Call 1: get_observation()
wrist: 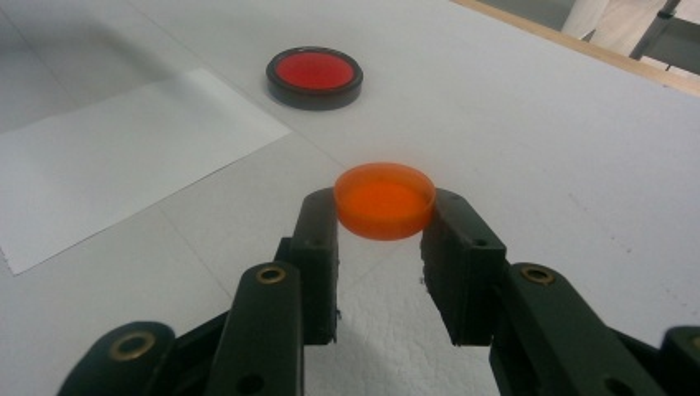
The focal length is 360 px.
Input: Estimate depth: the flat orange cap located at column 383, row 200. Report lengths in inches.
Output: 3.5 inches.
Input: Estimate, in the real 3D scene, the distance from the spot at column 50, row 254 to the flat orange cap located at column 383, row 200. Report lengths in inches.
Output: 6.1 inches.
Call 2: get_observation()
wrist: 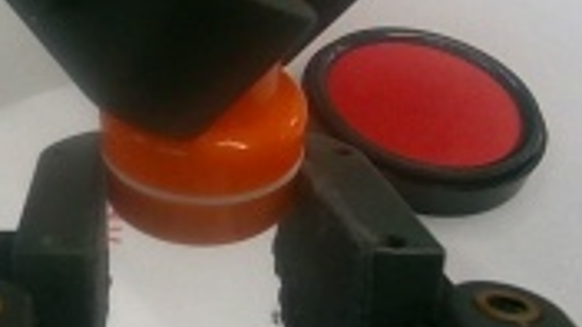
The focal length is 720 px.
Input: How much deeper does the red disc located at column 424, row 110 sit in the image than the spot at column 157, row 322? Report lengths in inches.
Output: 2.1 inches.
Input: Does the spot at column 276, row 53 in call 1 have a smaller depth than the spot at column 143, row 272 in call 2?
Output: No.
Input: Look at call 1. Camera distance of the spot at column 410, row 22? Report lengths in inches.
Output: 14.3 inches.
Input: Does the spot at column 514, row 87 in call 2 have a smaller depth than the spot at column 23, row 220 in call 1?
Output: No.
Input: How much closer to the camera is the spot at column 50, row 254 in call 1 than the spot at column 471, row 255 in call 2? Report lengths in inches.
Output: 1.8 inches.
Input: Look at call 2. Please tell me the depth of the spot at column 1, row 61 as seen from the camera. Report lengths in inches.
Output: 8.5 inches.
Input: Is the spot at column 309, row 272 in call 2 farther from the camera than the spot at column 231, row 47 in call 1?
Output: No.
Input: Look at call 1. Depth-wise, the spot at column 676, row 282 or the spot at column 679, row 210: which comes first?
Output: The spot at column 676, row 282.
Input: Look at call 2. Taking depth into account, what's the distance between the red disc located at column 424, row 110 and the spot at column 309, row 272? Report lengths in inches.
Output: 5.3 inches.
